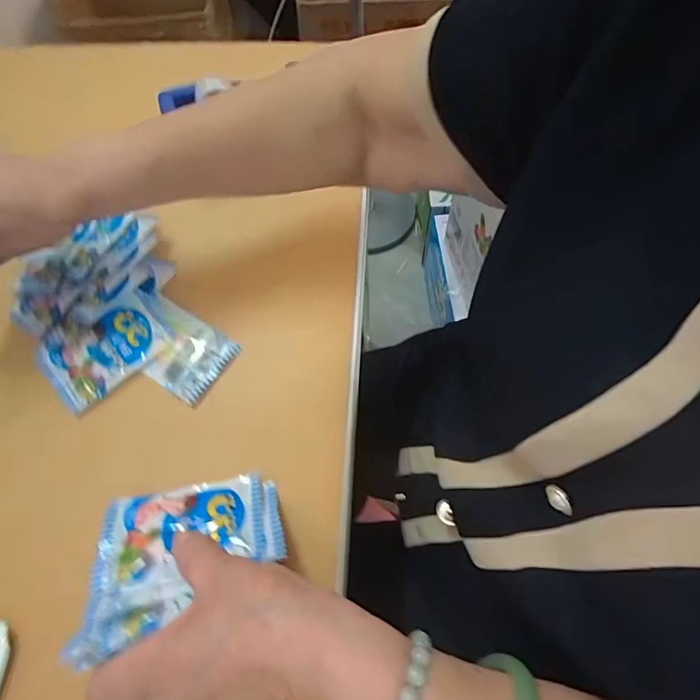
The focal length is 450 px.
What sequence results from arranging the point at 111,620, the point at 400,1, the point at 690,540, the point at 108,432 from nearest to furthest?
the point at 690,540, the point at 111,620, the point at 108,432, the point at 400,1

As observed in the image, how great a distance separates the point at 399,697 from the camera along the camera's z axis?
0.674ft

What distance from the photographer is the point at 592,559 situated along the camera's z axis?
0.741 ft

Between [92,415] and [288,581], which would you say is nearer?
[288,581]

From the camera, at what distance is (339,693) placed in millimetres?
211

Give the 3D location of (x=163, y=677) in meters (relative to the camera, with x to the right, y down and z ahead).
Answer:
(-0.092, 0.162, 0.224)

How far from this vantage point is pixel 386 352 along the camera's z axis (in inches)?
22.52

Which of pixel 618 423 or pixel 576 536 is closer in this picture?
pixel 618 423

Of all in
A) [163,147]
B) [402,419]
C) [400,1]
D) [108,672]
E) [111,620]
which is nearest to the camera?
[108,672]

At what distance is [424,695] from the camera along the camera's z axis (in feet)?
0.679

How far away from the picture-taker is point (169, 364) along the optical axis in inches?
15.12

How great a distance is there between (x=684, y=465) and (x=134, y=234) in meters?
0.445

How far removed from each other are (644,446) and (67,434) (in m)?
0.393

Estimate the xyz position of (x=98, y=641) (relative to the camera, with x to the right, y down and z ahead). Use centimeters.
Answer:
(-13.8, 16.0, 24.8)

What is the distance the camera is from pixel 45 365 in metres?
0.385

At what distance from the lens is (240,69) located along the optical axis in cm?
61.9

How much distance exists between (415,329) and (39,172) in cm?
89.1

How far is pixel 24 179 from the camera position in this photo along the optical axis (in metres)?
0.308

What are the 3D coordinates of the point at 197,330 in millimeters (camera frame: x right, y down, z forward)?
(-134, -17, 395)

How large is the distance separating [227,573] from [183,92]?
1.431 ft

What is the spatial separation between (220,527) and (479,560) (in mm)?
173

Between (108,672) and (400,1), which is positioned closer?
(108,672)

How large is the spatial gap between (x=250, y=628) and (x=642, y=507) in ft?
0.629
